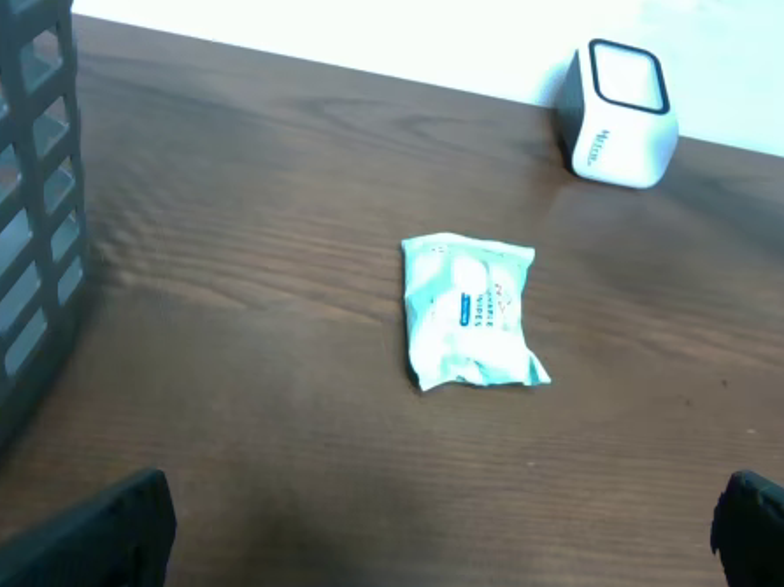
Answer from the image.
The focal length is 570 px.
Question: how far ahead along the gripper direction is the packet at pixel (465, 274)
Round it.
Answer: 22 centimeters

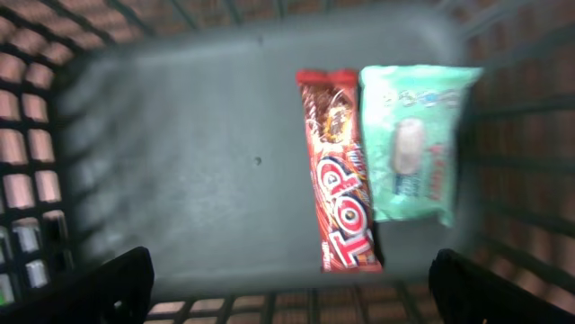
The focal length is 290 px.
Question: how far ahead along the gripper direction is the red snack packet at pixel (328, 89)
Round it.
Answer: 17 centimeters

